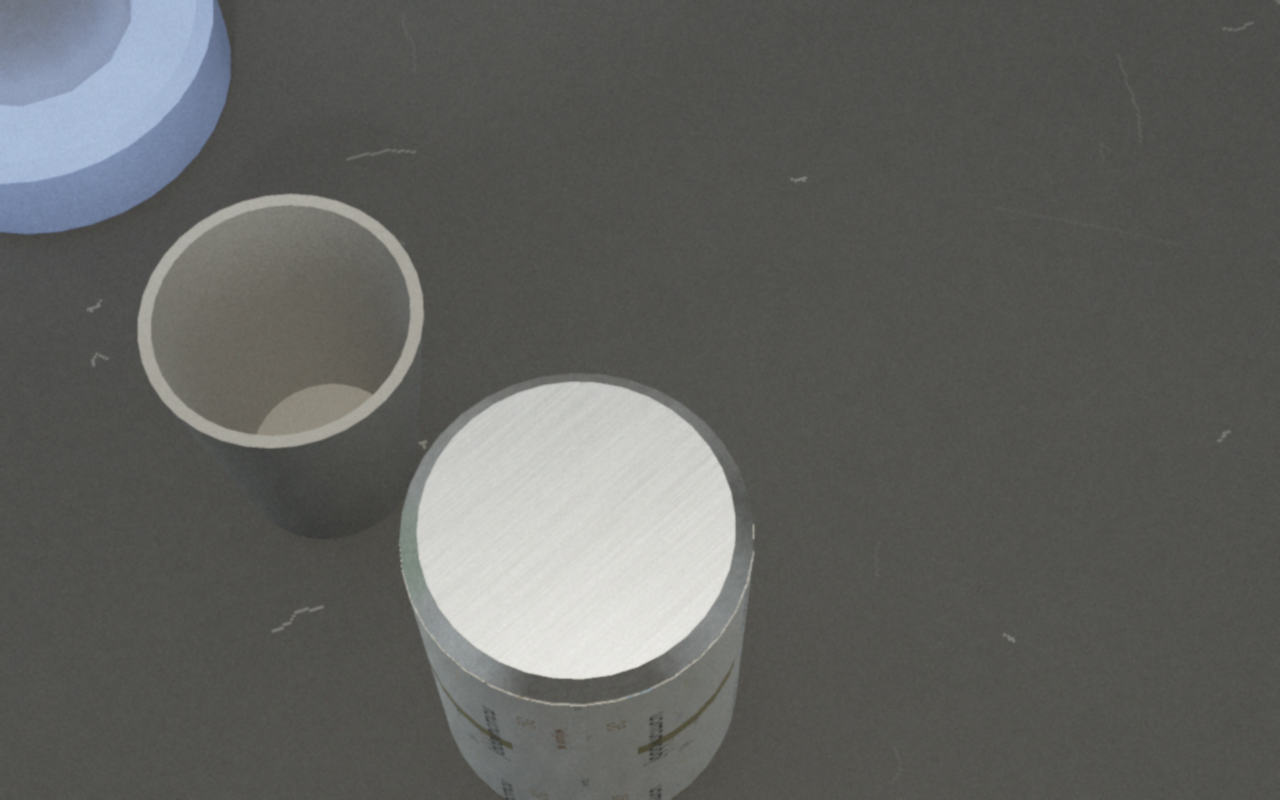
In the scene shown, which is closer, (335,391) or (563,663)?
(563,663)

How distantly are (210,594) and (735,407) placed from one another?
0.147m

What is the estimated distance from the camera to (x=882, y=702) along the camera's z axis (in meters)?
0.529

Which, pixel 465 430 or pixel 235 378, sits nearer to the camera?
pixel 465 430

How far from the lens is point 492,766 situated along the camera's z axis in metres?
0.489

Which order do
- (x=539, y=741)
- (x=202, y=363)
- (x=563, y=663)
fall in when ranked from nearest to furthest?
(x=563, y=663) → (x=539, y=741) → (x=202, y=363)

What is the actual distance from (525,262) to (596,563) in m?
0.173

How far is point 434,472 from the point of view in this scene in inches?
17.21

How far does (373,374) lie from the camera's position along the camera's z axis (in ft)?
1.812

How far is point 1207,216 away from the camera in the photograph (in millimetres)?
589

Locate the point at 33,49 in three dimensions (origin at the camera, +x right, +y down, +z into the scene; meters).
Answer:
(-0.159, -0.092, 0.546)

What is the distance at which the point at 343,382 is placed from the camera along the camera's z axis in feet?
1.845

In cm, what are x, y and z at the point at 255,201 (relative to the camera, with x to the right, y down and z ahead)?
(-9.2, -4.7, 49.8)

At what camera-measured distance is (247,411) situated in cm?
54.9

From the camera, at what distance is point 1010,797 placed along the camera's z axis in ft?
1.702

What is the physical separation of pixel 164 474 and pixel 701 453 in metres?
0.183

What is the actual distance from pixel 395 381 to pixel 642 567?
0.084m

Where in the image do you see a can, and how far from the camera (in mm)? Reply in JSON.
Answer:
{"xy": [581, 587], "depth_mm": 426}
